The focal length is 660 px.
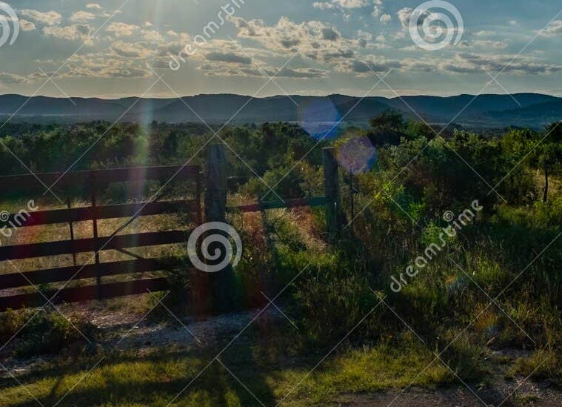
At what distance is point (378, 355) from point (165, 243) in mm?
4159

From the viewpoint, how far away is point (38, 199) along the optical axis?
2149 centimetres

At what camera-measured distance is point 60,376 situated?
24.7 ft

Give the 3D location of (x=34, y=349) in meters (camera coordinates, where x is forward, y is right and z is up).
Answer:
(8.60, -3.06, -1.80)

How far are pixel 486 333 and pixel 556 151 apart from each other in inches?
617

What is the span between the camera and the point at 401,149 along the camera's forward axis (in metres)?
17.1

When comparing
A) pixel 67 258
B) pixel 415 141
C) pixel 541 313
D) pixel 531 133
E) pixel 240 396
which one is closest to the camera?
pixel 240 396

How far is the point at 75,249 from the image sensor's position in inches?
382

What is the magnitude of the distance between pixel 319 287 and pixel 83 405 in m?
3.69

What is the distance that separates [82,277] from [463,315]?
5439 millimetres

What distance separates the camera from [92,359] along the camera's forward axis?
8.06m

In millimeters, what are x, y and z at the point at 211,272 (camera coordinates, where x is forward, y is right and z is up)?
(9934, -1013, -1004)

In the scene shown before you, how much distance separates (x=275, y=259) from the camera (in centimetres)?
1030

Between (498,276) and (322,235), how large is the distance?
4.07 metres

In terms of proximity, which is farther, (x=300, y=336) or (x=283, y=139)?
(x=283, y=139)

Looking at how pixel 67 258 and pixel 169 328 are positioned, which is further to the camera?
pixel 67 258

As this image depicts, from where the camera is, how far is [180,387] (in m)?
6.96

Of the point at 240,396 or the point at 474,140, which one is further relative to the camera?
the point at 474,140

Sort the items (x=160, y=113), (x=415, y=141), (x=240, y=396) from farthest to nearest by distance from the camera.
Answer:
(x=160, y=113)
(x=415, y=141)
(x=240, y=396)

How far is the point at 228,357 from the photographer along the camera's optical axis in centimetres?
785

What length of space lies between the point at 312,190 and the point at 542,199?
621 cm

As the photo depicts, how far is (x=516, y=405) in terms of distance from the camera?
6007 mm

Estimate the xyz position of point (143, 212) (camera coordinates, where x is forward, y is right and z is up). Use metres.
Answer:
(9.78, -1.99, -0.11)
